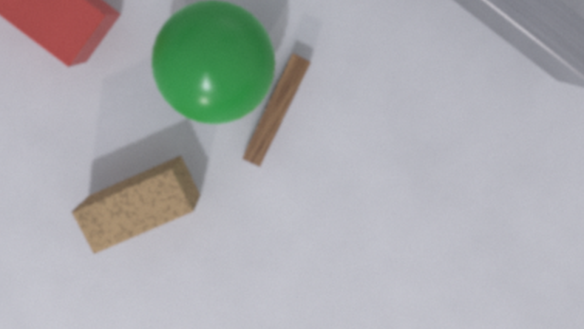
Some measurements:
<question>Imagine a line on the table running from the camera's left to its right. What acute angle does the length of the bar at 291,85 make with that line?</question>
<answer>about 64 deg</answer>
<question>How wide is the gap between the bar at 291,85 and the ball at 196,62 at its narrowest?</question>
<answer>about 11 mm</answer>
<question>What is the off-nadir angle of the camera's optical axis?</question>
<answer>about 14 deg</answer>
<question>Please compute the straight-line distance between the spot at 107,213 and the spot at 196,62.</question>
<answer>about 111 mm</answer>
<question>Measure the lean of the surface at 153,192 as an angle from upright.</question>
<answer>about 90 deg</answer>
